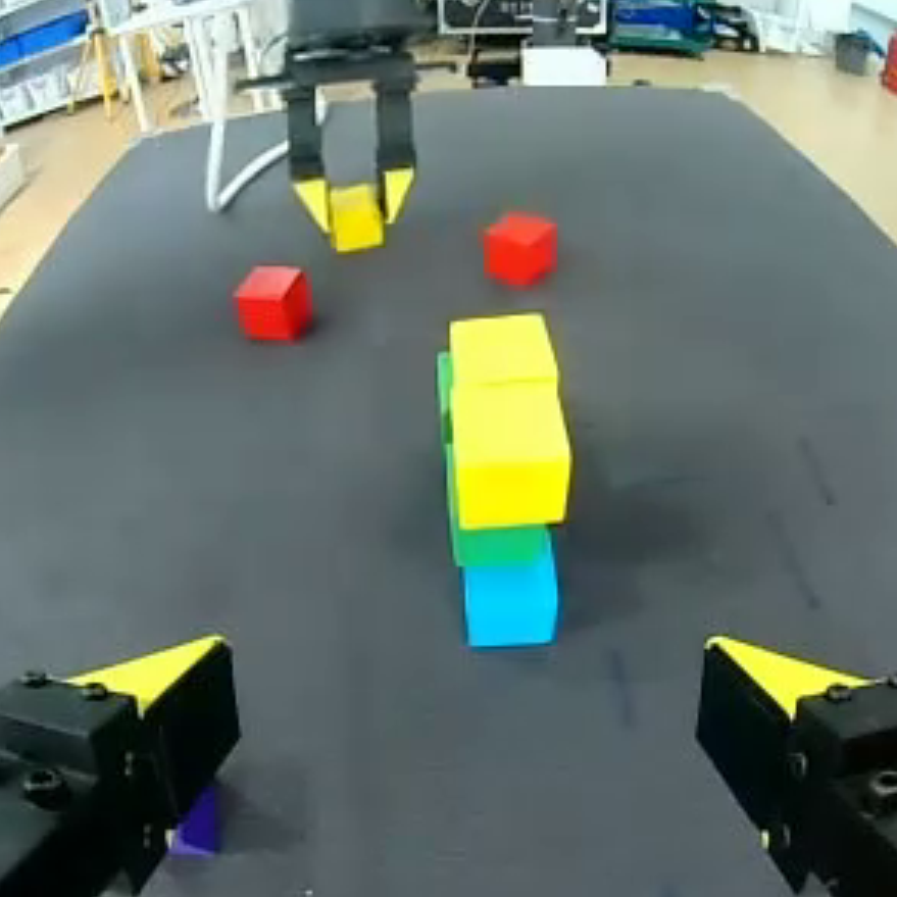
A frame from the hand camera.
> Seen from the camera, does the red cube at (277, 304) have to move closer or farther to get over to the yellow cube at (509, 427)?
closer
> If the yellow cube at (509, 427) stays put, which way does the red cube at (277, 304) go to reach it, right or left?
right
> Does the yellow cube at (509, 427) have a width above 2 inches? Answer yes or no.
no
